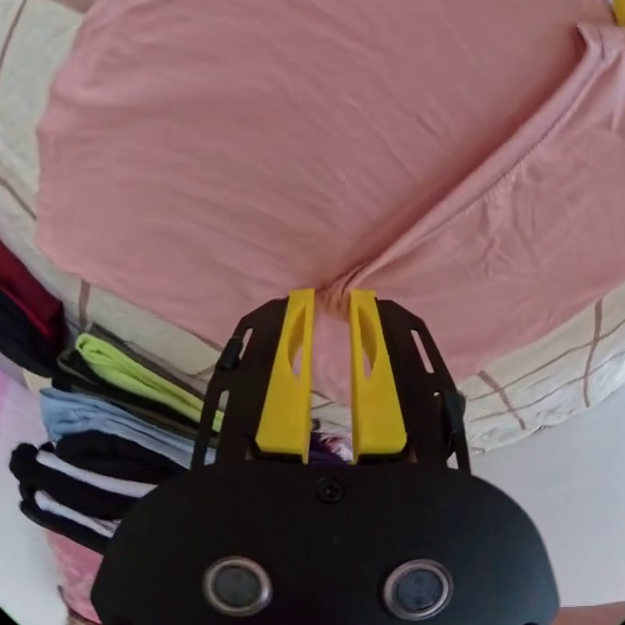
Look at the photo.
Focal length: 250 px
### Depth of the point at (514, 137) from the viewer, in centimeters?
approximately 12.8 centimeters

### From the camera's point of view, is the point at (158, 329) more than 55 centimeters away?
no

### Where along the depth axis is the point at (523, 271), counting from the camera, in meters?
approximately 0.217 meters

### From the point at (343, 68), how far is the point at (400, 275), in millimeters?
approximately 183 millimeters

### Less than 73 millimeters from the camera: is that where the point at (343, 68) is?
no

